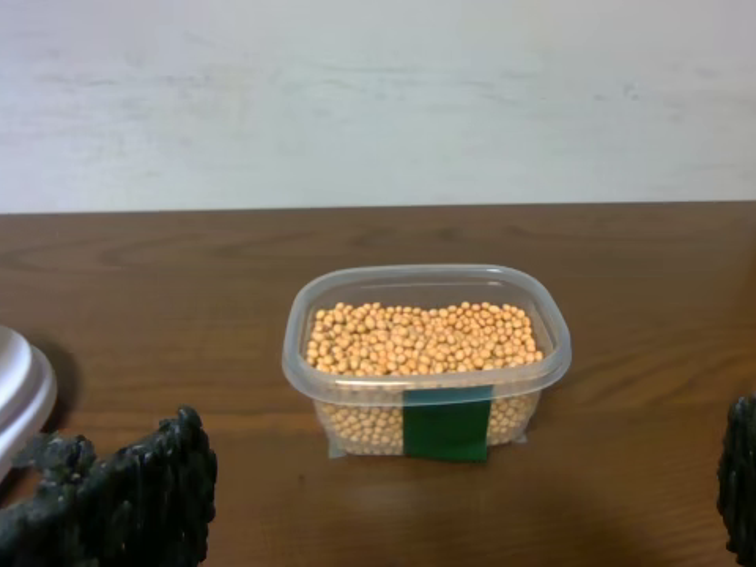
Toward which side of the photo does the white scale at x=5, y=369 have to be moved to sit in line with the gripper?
right
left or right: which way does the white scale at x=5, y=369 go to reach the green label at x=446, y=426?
right
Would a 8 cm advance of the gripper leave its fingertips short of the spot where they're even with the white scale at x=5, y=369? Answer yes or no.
yes
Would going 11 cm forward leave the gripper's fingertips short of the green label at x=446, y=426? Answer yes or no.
yes
